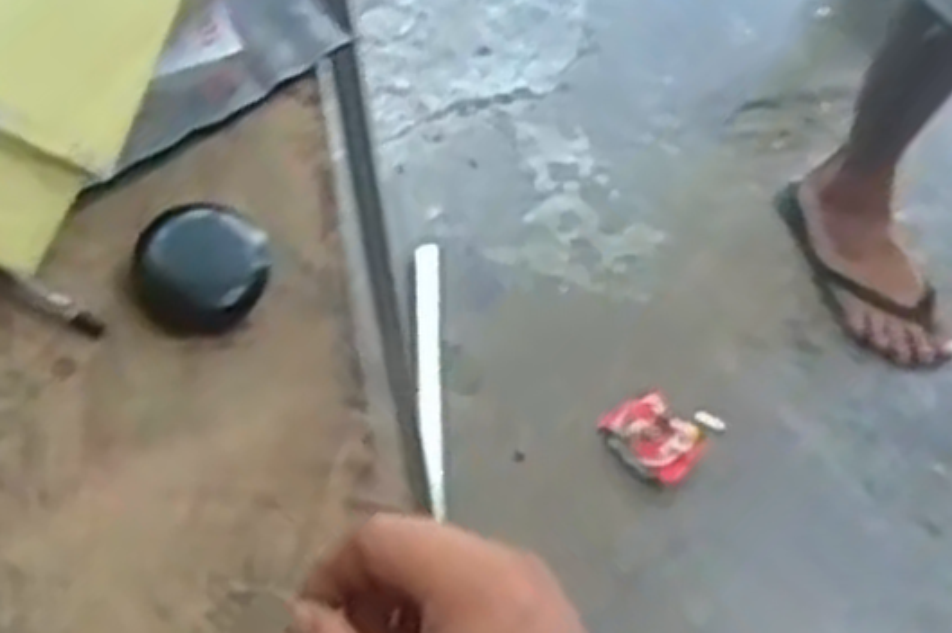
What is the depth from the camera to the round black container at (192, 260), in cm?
64.1
